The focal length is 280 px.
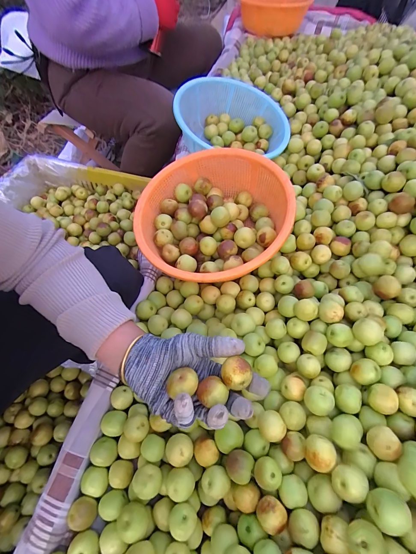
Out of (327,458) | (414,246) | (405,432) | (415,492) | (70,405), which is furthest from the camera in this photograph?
(70,405)

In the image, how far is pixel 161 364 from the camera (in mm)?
295

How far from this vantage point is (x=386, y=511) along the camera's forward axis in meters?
0.261

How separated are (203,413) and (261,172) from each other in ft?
1.387

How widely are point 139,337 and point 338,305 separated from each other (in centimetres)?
27.4

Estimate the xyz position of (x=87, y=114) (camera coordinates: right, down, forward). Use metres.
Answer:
(-0.404, -0.544, 0.928)

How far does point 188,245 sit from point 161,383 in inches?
9.96

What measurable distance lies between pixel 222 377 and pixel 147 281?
248mm

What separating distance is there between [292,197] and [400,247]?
216mm

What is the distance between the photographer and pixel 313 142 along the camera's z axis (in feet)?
2.051

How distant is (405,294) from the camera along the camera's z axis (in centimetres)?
43.0

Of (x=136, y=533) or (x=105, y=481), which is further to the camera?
(x=105, y=481)

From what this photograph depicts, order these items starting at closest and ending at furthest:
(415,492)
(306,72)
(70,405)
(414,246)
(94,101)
(415,492), (414,246), (70,405), (306,72), (94,101)

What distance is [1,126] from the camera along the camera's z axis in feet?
5.026

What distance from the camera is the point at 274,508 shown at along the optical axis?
29.6cm

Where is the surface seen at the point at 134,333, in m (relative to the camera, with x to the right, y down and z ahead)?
(-0.086, 0.066, 0.324)

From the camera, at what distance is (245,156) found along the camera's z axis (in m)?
0.509

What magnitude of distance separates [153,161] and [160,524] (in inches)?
33.89

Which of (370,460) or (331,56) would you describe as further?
(331,56)

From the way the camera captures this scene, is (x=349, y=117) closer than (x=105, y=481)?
No

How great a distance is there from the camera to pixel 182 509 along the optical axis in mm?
321

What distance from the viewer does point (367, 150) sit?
0.582 metres

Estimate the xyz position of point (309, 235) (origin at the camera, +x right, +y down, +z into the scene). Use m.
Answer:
(0.176, -0.072, 0.483)
